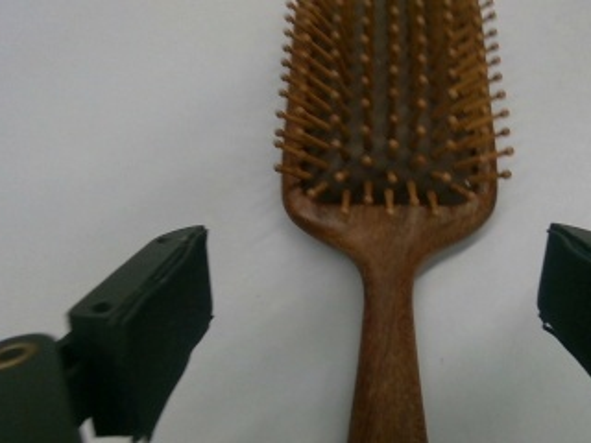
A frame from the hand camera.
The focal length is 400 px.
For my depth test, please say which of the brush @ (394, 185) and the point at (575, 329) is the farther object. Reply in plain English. The more distant is the brush @ (394, 185).
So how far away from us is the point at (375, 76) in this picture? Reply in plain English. Maybe 14.9 centimetres.
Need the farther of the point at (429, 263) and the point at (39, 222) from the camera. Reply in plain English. That's the point at (39, 222).
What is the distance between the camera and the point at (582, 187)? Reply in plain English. Somewhere near 15.2 centimetres.
